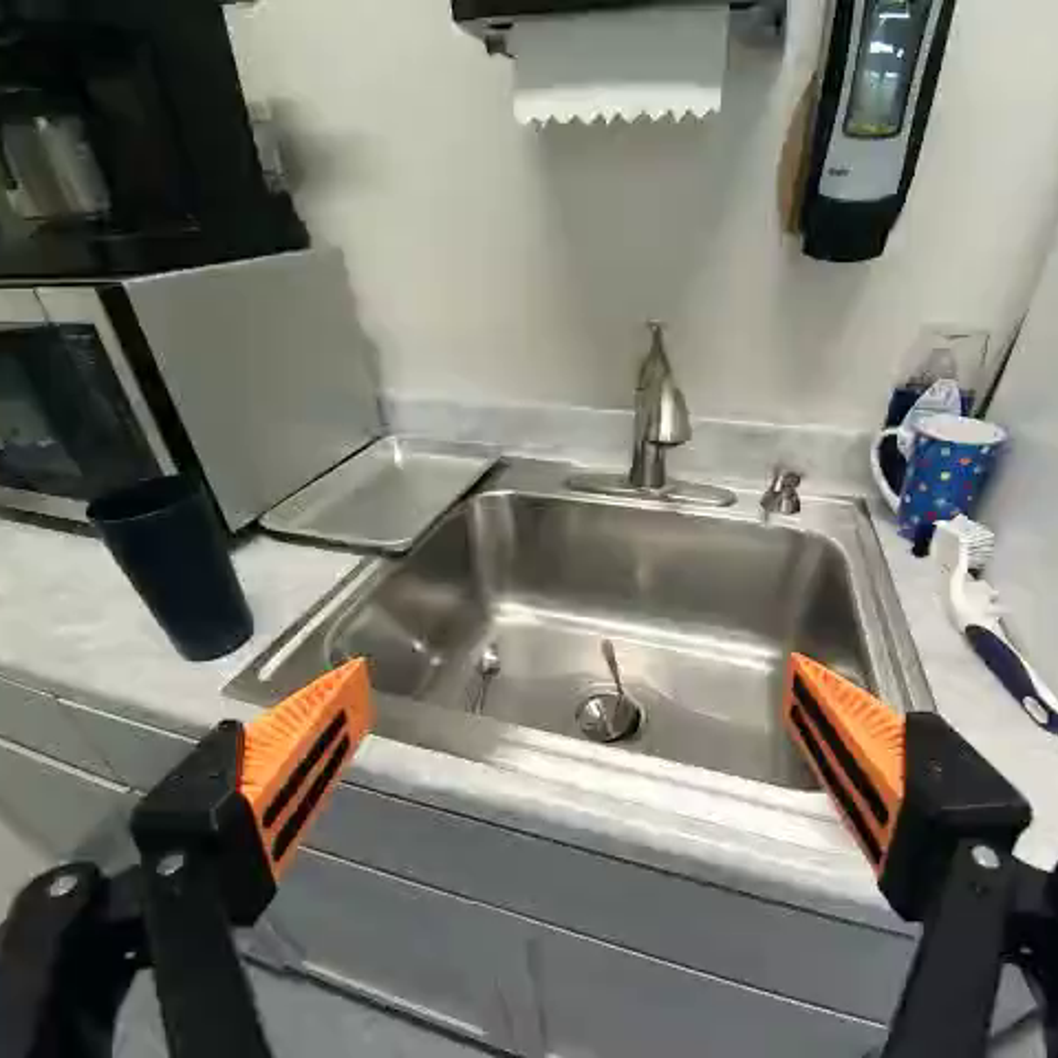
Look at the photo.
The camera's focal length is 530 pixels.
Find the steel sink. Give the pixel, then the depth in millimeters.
x=673, y=580, 798 mm
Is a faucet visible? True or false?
True
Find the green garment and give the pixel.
No green garment in view, so I can't say.
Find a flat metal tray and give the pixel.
x=384, y=490
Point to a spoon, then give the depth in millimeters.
x=613, y=668, 784 mm
